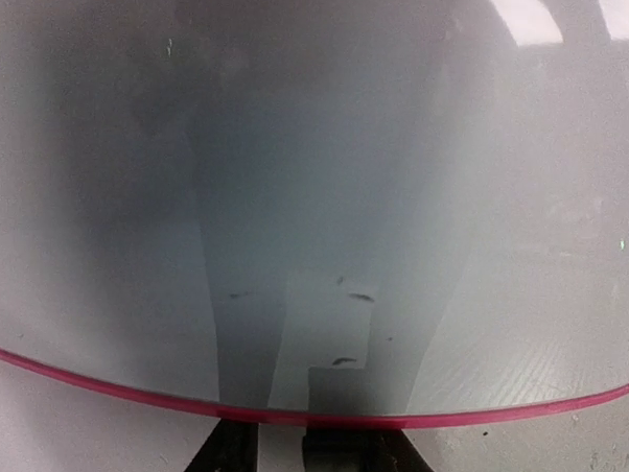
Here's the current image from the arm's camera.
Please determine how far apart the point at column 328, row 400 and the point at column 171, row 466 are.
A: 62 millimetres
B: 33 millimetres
A
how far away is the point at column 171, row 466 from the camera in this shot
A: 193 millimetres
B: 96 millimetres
B
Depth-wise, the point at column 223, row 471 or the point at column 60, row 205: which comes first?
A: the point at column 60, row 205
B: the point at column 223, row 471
B
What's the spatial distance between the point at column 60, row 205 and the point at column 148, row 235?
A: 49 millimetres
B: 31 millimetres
B
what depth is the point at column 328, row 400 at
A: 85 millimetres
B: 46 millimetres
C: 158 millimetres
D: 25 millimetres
A
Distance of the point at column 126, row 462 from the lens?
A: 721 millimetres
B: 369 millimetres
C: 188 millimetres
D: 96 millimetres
D
